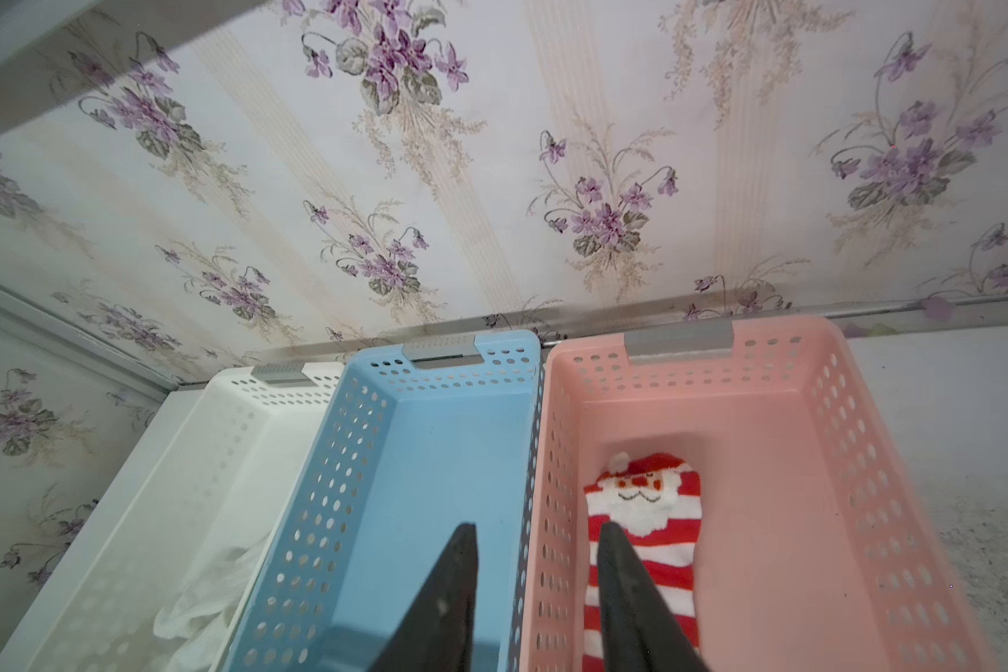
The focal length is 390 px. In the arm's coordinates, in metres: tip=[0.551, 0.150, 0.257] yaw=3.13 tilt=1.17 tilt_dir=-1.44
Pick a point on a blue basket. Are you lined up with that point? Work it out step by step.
Blue basket: at (420, 460)
Spot straight below the gripper: (641, 623)
Offset right in the image ≈ -0.205 m
Offset up in the image ≈ 0.131 m
Image right, in the arm's axes = (cos(yaw), sin(yaw)) = (cos(3.13), sin(3.13)) = (-1.000, 0.012)
Image up, in the arm's axes = (-sin(yaw), cos(yaw)) = (-0.012, -1.000)
Move = offset right × image right + offset up × image up = -0.205 × (-1.000, 0.012) + 0.131 × (-0.012, -1.000) = (0.203, -0.133) m
New position = tip + move = (0.551, 0.150) + (0.203, -0.133) = (0.754, 0.017) m
Distance to move = √(0.203² + (-0.133)²) = 0.243 m
Lined up (within 0.02 m)? 0.243 ≥ 0.02, so no
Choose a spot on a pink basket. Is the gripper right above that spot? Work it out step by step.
Pink basket: at (826, 588)
Spot straight below the gripper: (641, 623)
Offset right in the image ≈ 0.122 m
Offset up in the image ≈ 0.016 m
Image right, in the arm's axes = (cos(yaw), sin(yaw)) = (cos(3.13), sin(3.13)) = (-1.000, 0.012)
Image up, in the arm's axes = (-sin(yaw), cos(yaw)) = (-0.012, -1.000)
Move = offset right × image right + offset up × image up = 0.122 × (-1.000, 0.012) + 0.016 × (-0.012, -1.000) = (-0.122, -0.015) m
New position = tip + move = (0.551, 0.150) + (-0.122, -0.015) = (0.429, 0.135) m
Distance to move = √((-0.122)² + (-0.015)²) = 0.123 m
Lined up (within 0.02 m)? 0.123 ≥ 0.02, so no
